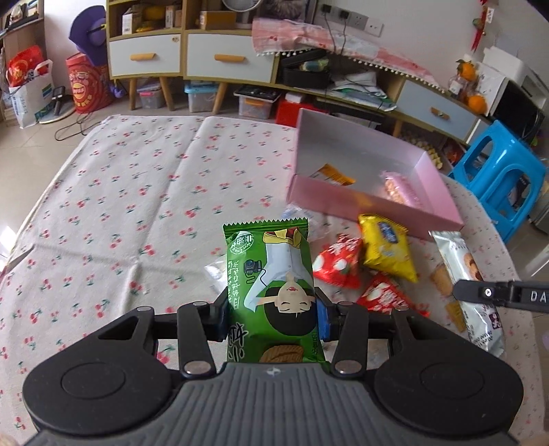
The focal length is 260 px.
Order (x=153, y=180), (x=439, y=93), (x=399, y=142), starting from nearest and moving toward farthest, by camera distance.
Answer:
(x=153, y=180), (x=399, y=142), (x=439, y=93)

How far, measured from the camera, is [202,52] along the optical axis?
805 mm

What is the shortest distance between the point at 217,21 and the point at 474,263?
1.08 metres

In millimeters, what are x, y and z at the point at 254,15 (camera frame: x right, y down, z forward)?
(-82, -975, 832)

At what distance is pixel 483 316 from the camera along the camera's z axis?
0.475 ft

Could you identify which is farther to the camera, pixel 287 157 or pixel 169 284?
pixel 287 157

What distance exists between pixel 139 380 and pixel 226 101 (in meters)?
1.23

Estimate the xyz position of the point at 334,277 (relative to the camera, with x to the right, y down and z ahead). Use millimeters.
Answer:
(58, 41, 233)

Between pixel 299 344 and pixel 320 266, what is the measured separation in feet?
0.45

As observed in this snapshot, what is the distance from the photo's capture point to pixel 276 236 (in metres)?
0.14

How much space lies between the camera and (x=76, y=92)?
0.89 m

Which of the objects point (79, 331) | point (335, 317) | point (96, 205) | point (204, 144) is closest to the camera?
point (335, 317)

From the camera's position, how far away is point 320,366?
0.199ft

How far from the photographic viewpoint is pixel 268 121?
1.07 meters

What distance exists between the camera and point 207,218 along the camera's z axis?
27.1 centimetres

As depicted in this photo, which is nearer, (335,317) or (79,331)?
(335,317)

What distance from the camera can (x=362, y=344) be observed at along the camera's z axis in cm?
7.0

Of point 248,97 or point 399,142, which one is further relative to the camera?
point 248,97

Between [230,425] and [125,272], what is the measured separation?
0.22 meters

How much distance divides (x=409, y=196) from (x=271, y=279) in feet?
0.92

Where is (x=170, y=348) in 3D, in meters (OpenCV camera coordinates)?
(-0.083, 0.094, 0.182)

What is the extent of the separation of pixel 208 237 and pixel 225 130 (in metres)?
0.21

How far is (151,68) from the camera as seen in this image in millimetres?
842
